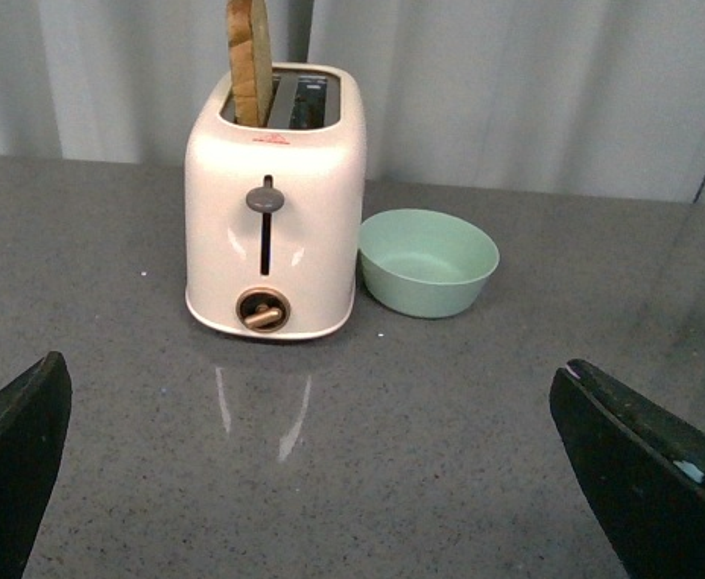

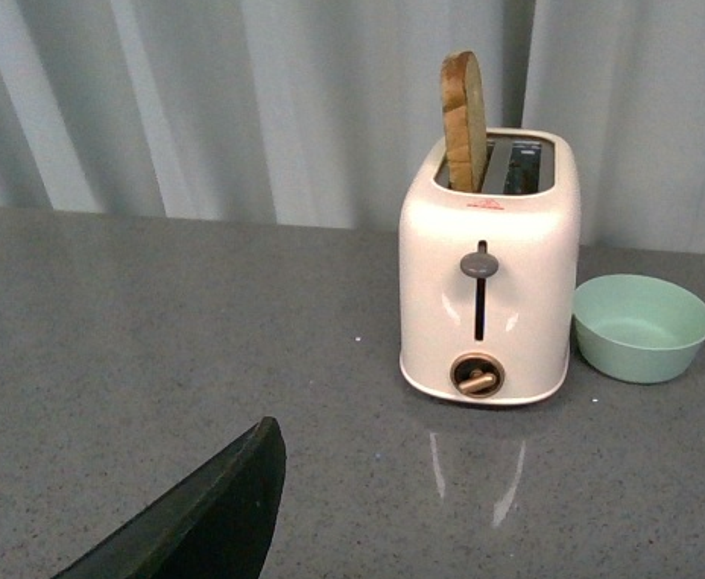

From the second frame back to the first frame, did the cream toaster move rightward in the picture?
No
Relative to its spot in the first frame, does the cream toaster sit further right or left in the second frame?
Right
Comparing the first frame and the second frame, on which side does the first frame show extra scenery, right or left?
Right
